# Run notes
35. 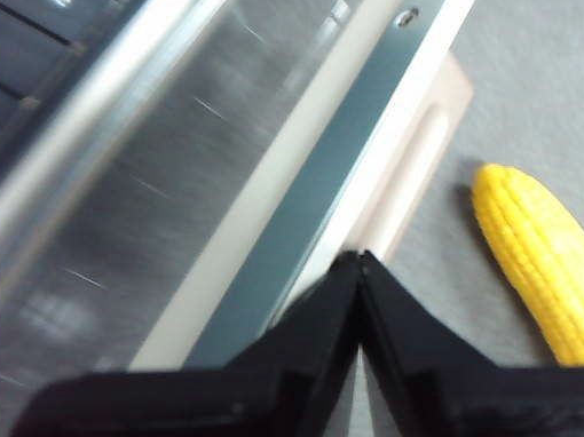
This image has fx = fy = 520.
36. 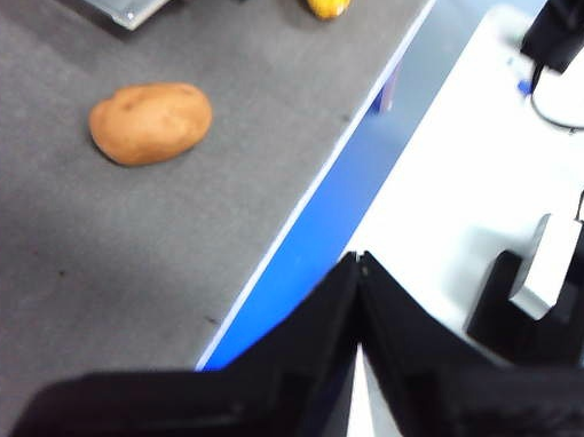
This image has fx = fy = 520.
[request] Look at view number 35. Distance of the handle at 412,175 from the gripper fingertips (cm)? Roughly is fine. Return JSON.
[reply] {"estimate_cm": 4}
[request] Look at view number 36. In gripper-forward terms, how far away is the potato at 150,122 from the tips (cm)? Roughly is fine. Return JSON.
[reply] {"estimate_cm": 30}
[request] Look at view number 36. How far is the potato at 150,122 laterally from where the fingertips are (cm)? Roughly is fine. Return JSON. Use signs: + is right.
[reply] {"right_cm": -17}
